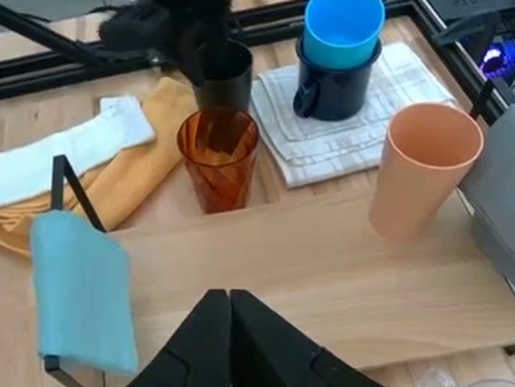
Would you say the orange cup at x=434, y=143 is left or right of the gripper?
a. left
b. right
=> b
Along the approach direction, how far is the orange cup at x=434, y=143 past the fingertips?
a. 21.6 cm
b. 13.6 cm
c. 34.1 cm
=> c
